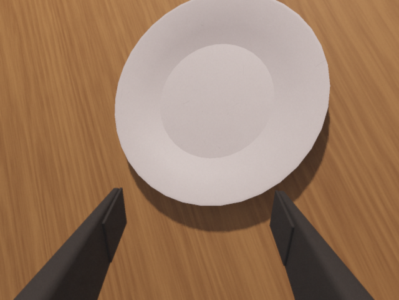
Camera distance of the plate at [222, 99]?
279 millimetres.
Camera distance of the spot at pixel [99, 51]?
351 millimetres.
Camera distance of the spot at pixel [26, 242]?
343 millimetres.
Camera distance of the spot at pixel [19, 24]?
414 millimetres.
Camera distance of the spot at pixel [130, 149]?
286 millimetres.
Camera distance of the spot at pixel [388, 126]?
228 millimetres.
